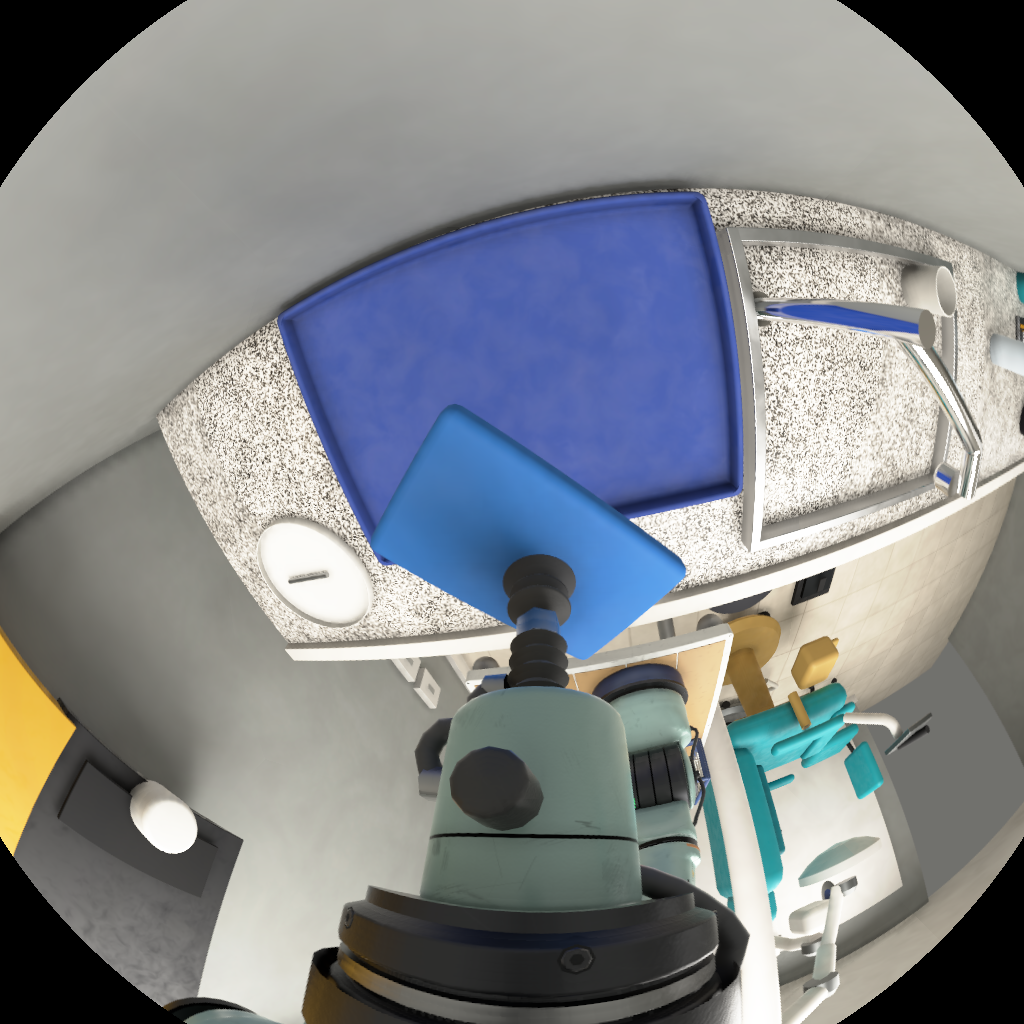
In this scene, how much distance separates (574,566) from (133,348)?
40.6cm

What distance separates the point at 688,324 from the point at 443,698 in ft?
6.234

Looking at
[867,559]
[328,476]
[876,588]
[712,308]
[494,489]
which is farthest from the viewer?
[876,588]

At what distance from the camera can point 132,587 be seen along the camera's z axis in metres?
0.450

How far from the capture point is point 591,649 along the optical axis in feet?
0.451

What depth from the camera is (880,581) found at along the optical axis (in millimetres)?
1619

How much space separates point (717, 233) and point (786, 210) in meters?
0.133

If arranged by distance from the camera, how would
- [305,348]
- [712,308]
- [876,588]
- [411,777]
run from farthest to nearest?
[876,588]
[411,777]
[305,348]
[712,308]

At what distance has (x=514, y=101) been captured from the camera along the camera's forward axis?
0.107m

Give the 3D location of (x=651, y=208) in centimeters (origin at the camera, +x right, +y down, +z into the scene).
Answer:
(15.4, -33.4, 28.4)

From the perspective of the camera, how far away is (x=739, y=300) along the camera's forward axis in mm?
310

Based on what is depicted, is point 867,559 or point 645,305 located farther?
point 867,559

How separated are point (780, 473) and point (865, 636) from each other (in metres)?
3.144

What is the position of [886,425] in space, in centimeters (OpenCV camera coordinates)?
(62.5, -14.4, 36.7)

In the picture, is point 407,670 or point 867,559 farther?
point 867,559

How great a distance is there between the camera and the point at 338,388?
411mm

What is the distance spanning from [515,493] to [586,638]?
67 mm

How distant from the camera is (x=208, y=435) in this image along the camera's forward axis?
456mm

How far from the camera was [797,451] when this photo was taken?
16.27 inches

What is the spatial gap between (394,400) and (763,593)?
1.357m

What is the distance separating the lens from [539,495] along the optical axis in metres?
0.106

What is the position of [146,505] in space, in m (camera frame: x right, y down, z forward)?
(-0.808, -0.014, 0.519)

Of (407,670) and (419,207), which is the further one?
(407,670)
